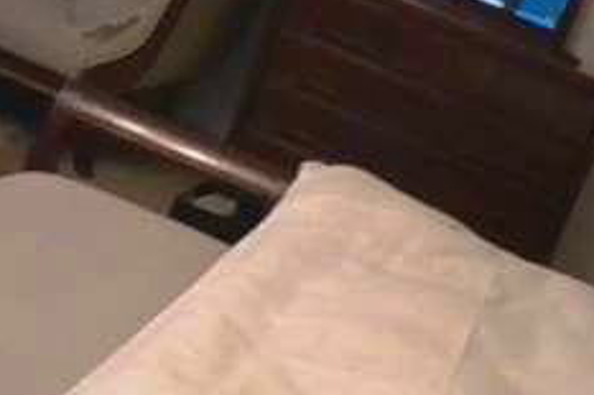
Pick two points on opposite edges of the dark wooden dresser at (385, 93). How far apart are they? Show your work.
Physical span: about 109.8 cm
Endpoints: (266, 50), (586, 168)
Span in pixels = sqrt((586 - 266)^2 + (168 - 50)^2) = 341 px
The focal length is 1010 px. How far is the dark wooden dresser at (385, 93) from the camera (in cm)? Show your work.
Depth = focal length * physical span / span in pixels = 1010 * 109.8 / 341 = 325.2 cm
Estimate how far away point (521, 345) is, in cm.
133.8
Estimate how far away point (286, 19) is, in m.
3.203
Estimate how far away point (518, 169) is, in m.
3.243
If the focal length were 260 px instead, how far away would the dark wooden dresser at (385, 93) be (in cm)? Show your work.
Depth = focal length * physical span / span in pixels = 260 * 109.8 / 341 = 83.7 cm
